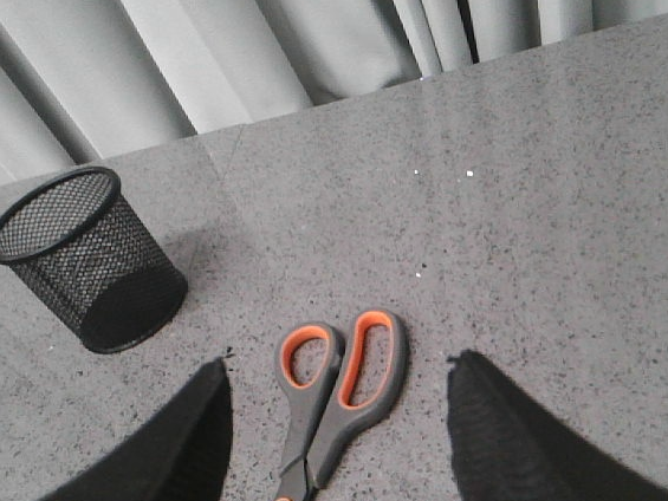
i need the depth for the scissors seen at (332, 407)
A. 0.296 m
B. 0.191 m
A.
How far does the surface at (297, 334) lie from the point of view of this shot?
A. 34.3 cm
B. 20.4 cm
A.
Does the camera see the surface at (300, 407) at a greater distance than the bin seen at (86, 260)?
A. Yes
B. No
B.
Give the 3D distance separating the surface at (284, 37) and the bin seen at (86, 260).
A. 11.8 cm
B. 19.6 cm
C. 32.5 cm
C.
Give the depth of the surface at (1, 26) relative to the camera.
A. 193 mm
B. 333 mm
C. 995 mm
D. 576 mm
D.
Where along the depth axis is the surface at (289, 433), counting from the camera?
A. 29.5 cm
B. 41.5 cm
A.
